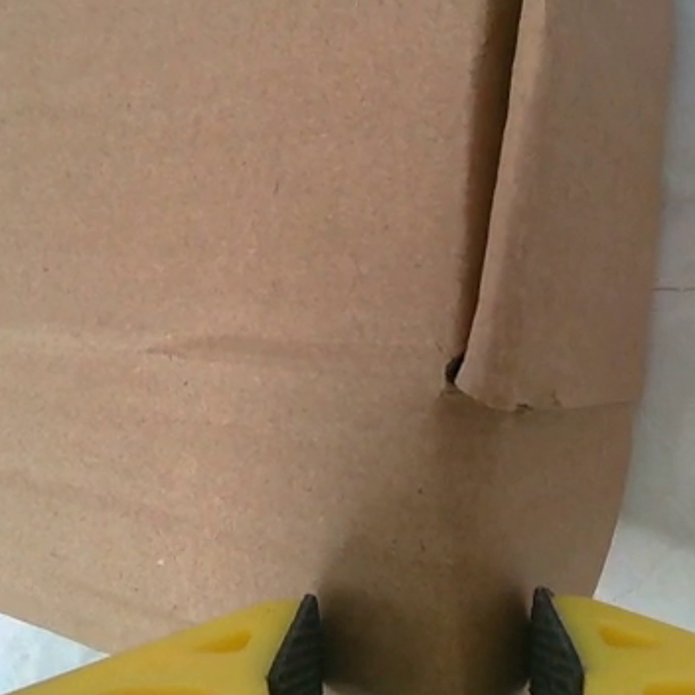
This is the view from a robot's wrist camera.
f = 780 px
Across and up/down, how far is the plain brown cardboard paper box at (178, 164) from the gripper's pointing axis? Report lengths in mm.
34 mm left and 48 mm up
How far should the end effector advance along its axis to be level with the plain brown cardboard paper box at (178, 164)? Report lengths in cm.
3.8 cm
